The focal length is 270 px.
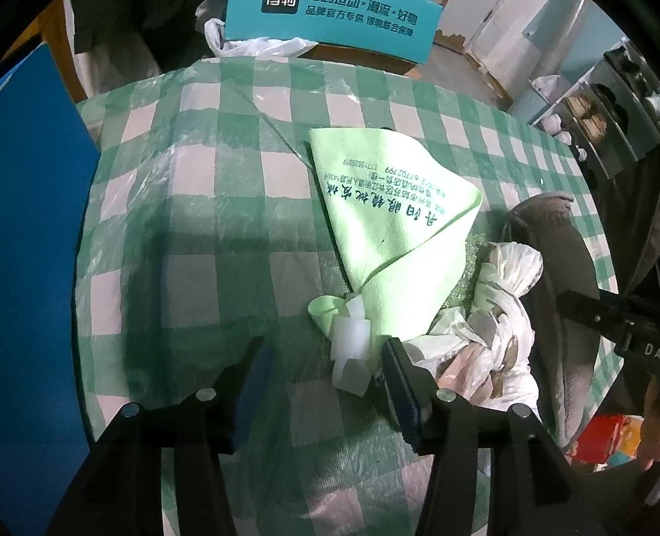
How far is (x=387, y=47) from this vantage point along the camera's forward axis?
1.084ft

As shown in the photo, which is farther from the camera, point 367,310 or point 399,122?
point 399,122

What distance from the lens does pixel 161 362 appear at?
10.2 centimetres

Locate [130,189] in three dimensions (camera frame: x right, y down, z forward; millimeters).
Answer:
(-121, -49, 126)

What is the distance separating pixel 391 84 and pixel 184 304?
0.804ft

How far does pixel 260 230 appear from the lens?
141mm

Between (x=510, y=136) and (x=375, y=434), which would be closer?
(x=375, y=434)

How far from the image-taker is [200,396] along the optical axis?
7.0 cm

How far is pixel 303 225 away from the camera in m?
0.153

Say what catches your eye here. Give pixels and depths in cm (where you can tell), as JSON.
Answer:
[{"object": "blue board", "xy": [23, 250]}, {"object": "pale green printed cloth", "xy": [395, 222], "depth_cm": 12.6}, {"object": "green-and-white checked tablecloth", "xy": [204, 188], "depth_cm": 13.2}, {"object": "knotted white plastic bag", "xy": [501, 310], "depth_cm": 12.7}]

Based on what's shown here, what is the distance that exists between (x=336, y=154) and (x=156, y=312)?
125 millimetres

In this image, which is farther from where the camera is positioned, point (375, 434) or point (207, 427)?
point (375, 434)

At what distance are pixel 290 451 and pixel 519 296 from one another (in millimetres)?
159

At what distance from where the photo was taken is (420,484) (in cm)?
12.1

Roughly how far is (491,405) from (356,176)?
0.480 feet

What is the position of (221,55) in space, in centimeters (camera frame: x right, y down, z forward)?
(-15.3, -30.8, 27.3)

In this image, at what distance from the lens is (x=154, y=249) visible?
0.117 m

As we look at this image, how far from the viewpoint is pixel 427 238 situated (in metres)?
0.124
